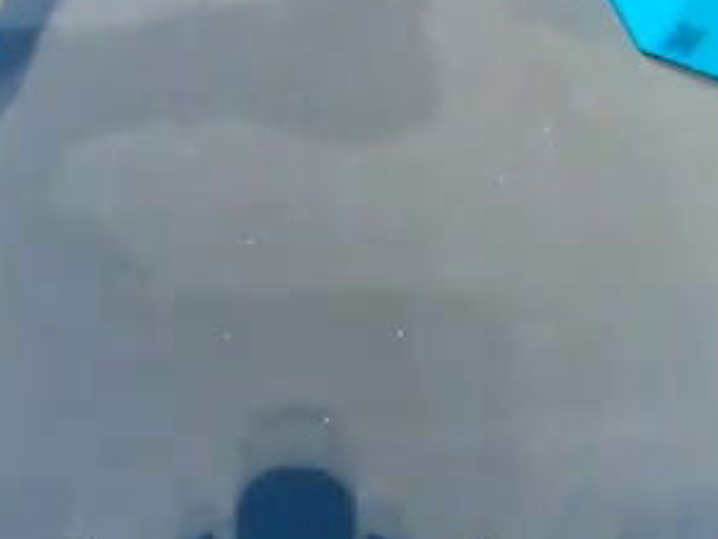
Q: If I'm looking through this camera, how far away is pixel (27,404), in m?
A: 0.262 meters
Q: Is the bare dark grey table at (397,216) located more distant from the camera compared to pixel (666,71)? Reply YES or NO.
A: NO
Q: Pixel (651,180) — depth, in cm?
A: 36.9 centimeters
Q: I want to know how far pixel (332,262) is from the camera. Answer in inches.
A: 12.3 inches
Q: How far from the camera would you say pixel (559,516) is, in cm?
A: 27.2 centimeters
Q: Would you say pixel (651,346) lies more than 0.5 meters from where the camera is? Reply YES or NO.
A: NO
